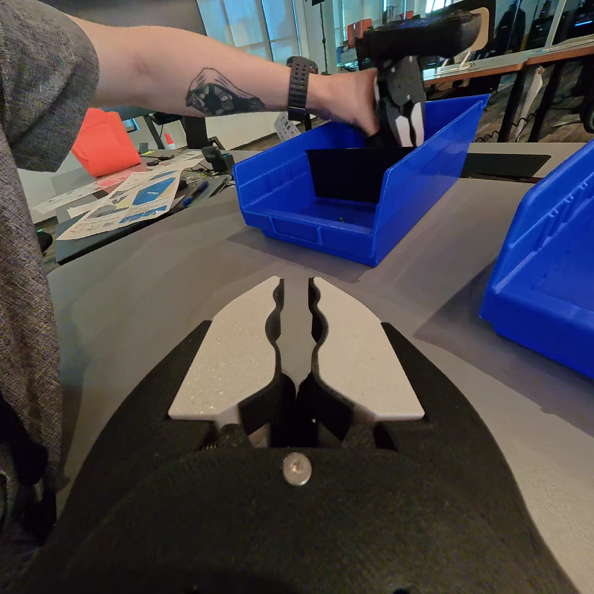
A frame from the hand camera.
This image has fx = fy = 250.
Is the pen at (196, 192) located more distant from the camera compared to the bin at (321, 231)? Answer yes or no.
yes
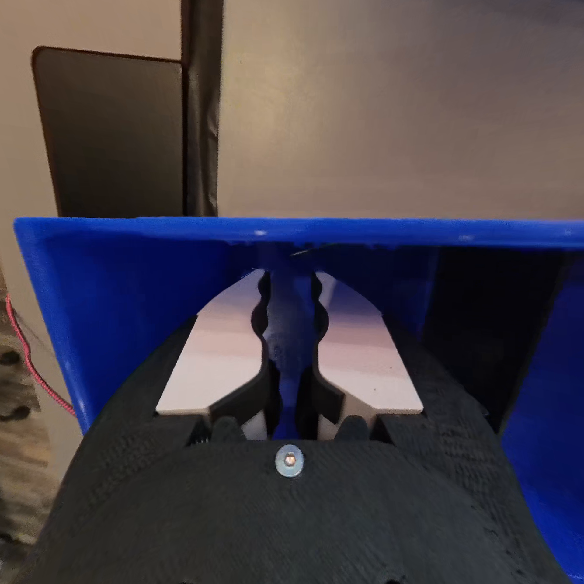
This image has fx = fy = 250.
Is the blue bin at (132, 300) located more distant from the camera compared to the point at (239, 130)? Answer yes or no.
no
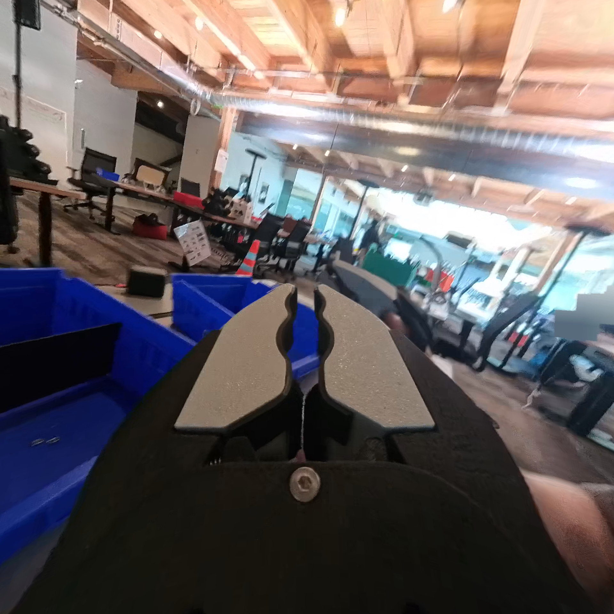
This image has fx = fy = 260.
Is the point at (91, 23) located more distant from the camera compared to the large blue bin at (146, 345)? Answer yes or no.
yes
